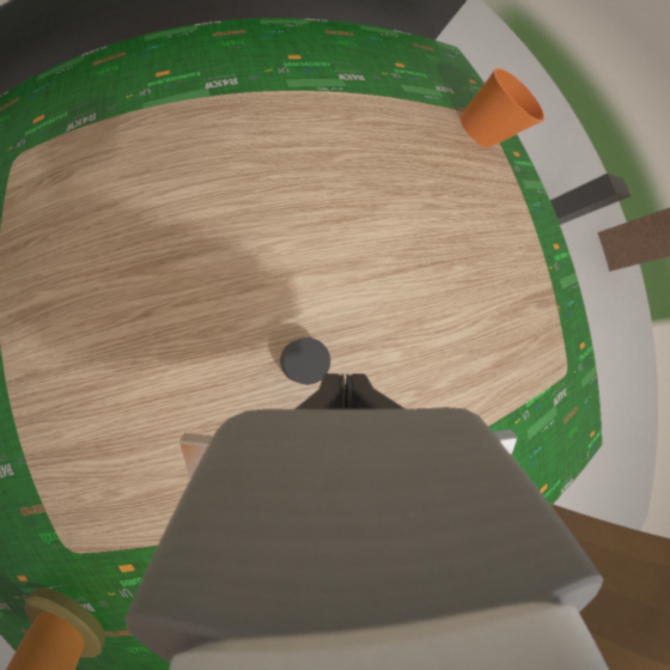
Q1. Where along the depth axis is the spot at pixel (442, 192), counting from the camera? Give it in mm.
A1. 290 millimeters

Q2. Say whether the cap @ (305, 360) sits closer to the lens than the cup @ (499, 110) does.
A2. Yes

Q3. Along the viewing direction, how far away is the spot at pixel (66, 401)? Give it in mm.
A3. 170 millimeters

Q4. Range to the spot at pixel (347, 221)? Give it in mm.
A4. 253 millimeters

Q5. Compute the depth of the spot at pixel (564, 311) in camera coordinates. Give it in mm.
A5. 344 millimeters

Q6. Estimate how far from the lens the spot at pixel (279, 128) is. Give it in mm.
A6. 241 millimeters

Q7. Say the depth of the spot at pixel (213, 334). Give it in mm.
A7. 212 millimeters

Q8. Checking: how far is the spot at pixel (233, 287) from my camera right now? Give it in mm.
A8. 220 millimeters

